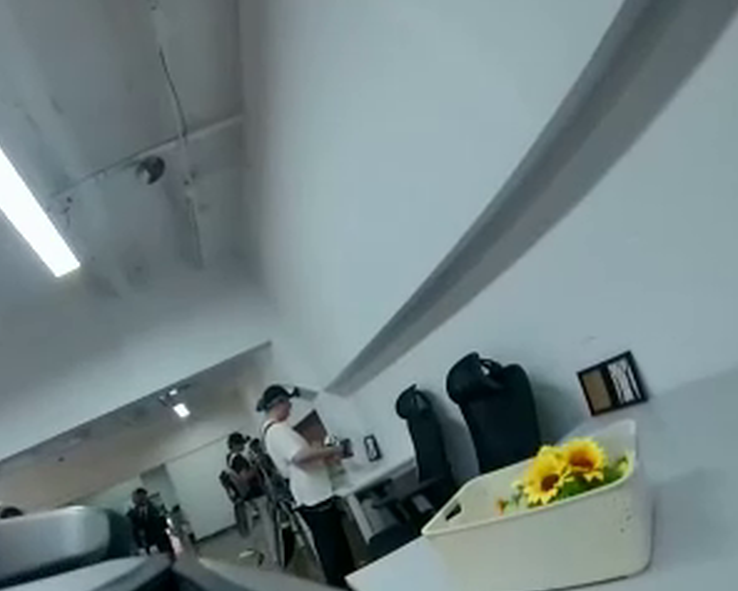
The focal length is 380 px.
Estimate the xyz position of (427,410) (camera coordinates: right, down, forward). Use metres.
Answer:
(0.325, 0.576, 2.040)

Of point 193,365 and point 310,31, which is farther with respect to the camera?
point 193,365

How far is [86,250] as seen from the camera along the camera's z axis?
7.711ft

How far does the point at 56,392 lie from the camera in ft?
7.823

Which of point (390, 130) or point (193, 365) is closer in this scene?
point (390, 130)

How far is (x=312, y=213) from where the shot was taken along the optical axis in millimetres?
2145

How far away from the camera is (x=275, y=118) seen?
199.6cm

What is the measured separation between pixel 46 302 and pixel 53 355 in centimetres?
50.5

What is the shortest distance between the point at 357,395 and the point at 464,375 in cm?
161.3

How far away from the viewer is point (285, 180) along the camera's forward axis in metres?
2.243

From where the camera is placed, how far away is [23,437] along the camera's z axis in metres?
2.111

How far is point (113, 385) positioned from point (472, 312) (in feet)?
9.059

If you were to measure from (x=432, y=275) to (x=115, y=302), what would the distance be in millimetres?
2802

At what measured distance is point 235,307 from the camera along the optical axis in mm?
3312

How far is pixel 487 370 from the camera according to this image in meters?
1.543

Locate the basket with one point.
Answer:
(549, 537)

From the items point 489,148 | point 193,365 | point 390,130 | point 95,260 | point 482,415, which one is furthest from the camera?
point 193,365

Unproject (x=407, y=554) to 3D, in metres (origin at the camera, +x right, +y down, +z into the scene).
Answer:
(0.143, 0.606, 0.844)
